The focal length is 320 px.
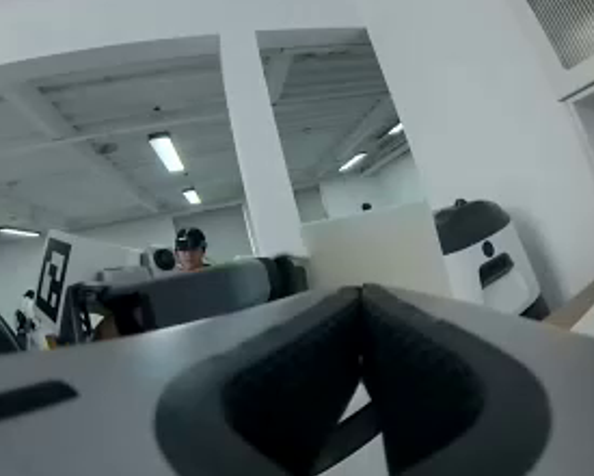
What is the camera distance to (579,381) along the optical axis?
0.172 ft

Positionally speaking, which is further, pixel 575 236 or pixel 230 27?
pixel 230 27

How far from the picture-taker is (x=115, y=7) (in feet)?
4.767

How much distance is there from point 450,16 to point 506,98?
0.480 meters

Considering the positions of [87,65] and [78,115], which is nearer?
[87,65]

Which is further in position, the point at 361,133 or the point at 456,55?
the point at 361,133

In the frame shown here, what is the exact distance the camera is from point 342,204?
16.849 feet

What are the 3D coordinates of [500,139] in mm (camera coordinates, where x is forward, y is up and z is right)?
(1130, 364, 830)

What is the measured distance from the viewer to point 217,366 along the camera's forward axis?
0.077m

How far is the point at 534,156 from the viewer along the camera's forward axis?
1.003 meters

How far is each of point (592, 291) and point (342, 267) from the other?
1.075m

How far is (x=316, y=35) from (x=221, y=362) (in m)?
2.146

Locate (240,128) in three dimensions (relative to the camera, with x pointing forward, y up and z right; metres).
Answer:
(1.592, 0.531, -0.296)

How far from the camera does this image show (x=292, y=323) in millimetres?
97

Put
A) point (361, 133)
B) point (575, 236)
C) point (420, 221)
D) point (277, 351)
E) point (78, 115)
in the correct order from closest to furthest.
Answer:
1. point (277, 351)
2. point (420, 221)
3. point (575, 236)
4. point (78, 115)
5. point (361, 133)

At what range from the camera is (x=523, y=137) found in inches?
40.03

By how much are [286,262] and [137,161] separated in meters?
3.988

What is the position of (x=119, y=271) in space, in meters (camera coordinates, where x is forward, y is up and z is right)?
(0.217, -0.026, -0.116)

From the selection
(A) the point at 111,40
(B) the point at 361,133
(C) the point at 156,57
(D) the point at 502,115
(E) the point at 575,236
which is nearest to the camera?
(E) the point at 575,236

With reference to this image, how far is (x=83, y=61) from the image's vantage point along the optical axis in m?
1.511

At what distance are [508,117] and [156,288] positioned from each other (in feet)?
4.375

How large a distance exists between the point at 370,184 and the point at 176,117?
10.756ft

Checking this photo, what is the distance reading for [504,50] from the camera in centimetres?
92.6
